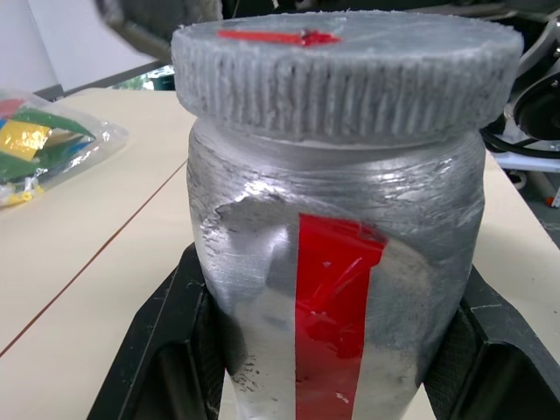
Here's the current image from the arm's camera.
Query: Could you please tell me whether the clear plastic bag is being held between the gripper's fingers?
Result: No, it isn't.
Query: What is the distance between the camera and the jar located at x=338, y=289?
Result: ~2.1 inches.
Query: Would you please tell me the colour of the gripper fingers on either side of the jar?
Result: The gripper fingers are black.
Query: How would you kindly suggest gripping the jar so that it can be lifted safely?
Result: Please grip its sides firmly and keep it upright.
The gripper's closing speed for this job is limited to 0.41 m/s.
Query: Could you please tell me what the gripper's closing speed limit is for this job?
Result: The gripper's closing speed limit is 0.41 m/s.
